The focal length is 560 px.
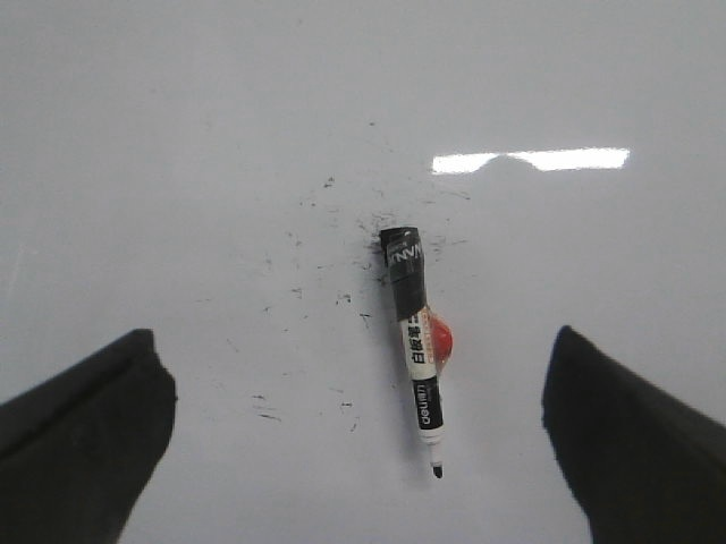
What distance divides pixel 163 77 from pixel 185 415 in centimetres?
19.6

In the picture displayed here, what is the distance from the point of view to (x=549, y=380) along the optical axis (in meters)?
0.12

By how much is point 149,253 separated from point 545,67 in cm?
24.7

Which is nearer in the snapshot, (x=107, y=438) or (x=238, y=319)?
(x=107, y=438)

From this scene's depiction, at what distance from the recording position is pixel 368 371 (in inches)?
12.83

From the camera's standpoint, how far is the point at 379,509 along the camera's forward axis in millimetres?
332

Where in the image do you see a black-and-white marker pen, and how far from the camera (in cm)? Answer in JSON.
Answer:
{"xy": [416, 341], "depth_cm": 29.9}

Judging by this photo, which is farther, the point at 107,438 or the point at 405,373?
the point at 405,373

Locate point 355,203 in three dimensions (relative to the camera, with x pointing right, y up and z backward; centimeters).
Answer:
(-0.5, 2.6, -31.9)

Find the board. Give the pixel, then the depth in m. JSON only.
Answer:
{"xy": [205, 136], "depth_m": 0.320}

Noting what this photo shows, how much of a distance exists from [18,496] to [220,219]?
0.870 ft

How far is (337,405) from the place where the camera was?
0.33 metres

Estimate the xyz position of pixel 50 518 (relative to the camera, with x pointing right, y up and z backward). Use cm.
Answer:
(-4.1, -3.5, -7.3)

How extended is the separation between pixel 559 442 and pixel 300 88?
252 millimetres

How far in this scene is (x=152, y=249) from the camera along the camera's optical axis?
0.33 m

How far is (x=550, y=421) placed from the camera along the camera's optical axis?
11.6cm

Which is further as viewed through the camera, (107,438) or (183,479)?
(183,479)

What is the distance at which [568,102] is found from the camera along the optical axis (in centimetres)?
30.7

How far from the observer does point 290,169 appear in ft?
1.05
